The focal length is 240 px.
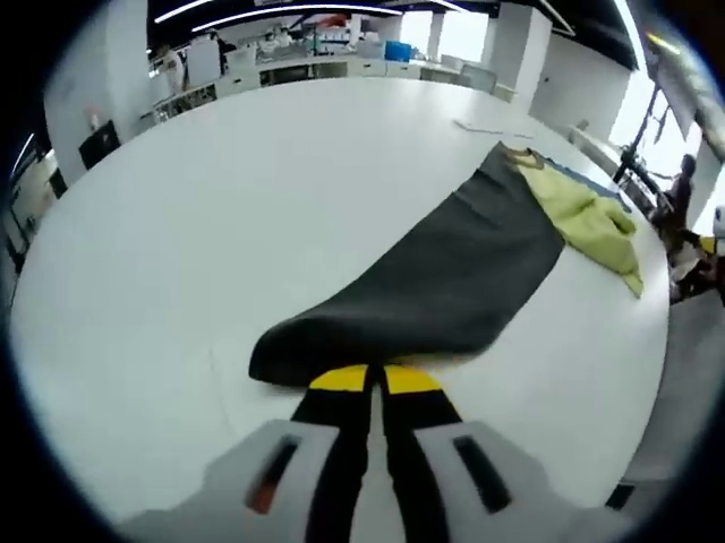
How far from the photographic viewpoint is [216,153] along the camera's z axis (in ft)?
0.911

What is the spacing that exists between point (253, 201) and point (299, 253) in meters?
0.089

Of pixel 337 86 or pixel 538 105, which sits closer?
pixel 337 86

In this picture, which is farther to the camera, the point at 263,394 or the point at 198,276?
the point at 198,276

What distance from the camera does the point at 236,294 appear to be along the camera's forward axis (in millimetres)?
149

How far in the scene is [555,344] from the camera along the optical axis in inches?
5.69

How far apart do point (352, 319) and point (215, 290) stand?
4.20 inches

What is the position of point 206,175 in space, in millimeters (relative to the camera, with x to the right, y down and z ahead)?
(-216, -115, 239)

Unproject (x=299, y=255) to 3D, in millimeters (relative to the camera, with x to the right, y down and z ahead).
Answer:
(-55, -7, 175)

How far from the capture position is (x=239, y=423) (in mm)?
98

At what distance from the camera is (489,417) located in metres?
0.113

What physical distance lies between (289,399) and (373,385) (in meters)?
0.048

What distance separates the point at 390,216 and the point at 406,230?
0.020 m

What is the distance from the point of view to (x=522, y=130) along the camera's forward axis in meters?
0.524

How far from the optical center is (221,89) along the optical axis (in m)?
1.230

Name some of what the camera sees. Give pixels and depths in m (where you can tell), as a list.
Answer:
- white table (227,226): 0.187 m
- person (684,187)

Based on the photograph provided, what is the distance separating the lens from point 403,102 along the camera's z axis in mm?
483

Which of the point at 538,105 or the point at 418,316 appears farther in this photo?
the point at 538,105
